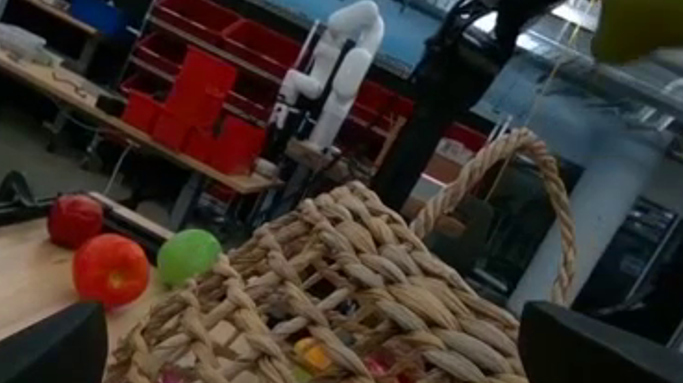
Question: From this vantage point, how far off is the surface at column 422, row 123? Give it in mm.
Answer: 735

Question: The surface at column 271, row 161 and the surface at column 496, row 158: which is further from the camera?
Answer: surface at column 271, row 161

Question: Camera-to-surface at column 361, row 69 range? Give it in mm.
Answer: 2482

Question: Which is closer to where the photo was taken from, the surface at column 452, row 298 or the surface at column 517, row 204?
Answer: surface at column 452, row 298

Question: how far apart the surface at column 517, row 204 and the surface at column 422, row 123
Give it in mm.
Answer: 4136

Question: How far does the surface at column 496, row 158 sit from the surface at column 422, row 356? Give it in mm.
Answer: 185

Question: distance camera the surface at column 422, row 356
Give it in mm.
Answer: 177

